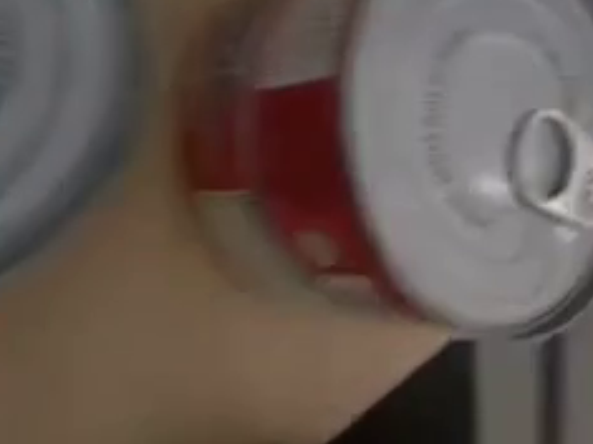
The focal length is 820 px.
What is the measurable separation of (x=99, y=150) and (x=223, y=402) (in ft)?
0.239

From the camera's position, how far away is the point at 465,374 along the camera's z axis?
89mm

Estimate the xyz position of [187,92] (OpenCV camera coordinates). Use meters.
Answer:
(-0.022, -0.028, 0.190)

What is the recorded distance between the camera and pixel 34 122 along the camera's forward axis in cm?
14.6

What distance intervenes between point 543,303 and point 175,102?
0.090 metres

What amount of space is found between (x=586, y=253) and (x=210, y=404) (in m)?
0.091

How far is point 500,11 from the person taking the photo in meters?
0.153

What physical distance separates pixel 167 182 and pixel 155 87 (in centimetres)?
2.1

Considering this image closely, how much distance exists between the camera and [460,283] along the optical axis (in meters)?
0.148

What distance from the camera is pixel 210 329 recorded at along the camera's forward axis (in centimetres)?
19.6

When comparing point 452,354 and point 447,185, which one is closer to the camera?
point 452,354

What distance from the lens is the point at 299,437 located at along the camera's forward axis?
206 mm

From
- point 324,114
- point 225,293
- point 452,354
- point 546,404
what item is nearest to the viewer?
point 452,354

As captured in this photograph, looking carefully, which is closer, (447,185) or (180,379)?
(447,185)

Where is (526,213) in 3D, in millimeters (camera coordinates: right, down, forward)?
(44, -2, 154)

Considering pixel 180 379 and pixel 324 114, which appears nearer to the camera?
pixel 324 114

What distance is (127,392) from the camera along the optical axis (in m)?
0.186

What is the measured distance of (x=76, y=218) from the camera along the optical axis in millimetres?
148

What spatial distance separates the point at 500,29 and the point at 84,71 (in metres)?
0.074

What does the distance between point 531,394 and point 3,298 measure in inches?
53.94

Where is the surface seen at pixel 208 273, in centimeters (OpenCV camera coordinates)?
(-1.9, 1.2, 19.5)

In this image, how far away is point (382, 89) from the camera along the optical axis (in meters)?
0.142

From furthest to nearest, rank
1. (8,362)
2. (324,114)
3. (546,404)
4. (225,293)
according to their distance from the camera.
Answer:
1. (546,404)
2. (225,293)
3. (8,362)
4. (324,114)
